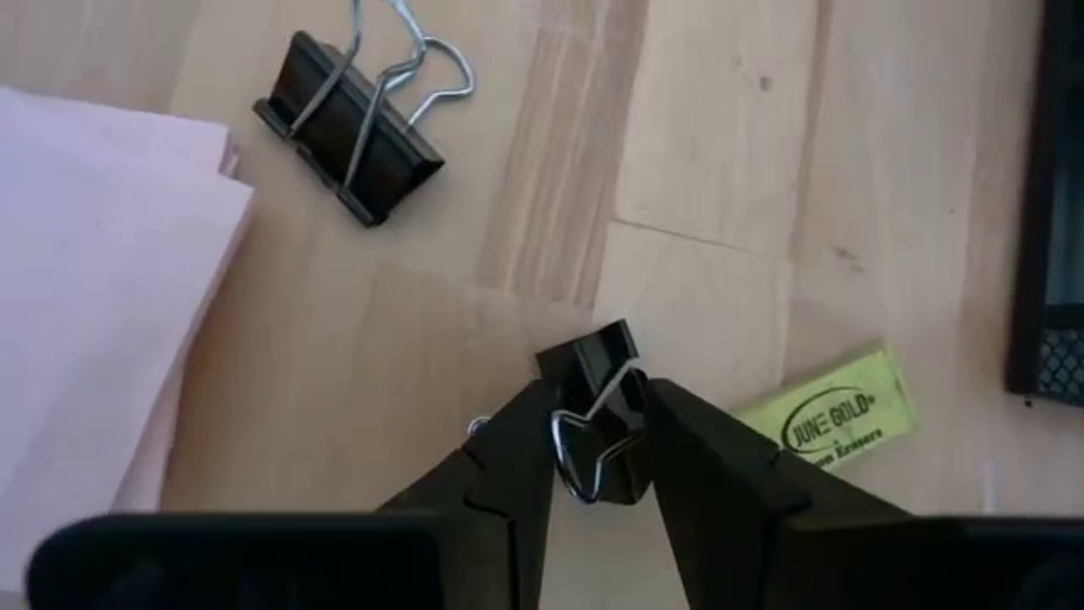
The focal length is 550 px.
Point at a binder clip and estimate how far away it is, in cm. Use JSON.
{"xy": [329, 112], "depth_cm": 11.0}
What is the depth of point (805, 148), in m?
0.136
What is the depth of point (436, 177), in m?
0.121
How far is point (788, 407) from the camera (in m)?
0.128
